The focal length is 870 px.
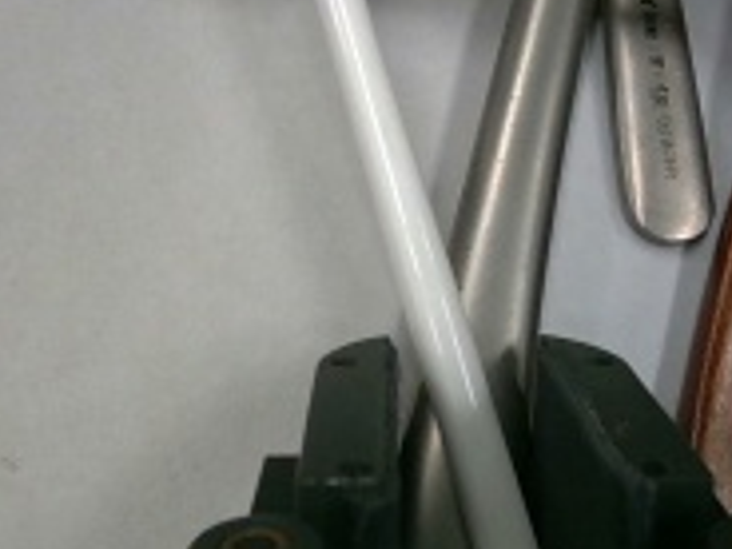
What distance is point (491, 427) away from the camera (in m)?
0.089

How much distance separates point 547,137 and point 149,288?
0.188ft

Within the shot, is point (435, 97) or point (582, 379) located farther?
point (435, 97)

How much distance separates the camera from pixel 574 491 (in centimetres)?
7.9

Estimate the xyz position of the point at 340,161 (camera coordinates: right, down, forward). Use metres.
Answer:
(-0.003, -0.016, 0.122)

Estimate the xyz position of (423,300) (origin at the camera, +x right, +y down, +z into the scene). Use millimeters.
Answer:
(6, 3, 92)

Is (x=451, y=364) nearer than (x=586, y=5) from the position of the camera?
Yes

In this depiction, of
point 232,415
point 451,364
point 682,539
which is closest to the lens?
point 682,539

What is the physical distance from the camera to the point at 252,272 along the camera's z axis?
4.59 inches

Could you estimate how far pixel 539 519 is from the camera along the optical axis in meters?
0.087

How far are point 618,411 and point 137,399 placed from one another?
0.062m

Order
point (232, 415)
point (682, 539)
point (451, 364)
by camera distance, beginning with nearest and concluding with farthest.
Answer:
point (682, 539), point (451, 364), point (232, 415)

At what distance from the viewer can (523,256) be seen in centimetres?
11.5

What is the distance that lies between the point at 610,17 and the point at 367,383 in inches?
2.88

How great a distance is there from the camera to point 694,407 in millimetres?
112

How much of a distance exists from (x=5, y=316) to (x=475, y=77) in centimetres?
7.3

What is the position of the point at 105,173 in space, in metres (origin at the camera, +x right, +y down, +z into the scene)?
(-0.035, -0.013, 0.119)

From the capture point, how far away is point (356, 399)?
0.083 metres

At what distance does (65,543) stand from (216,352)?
30 mm

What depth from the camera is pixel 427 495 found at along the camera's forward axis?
0.092 m

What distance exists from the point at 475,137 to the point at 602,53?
25mm

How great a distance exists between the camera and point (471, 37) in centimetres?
12.9

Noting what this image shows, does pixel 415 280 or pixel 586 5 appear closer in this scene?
pixel 415 280
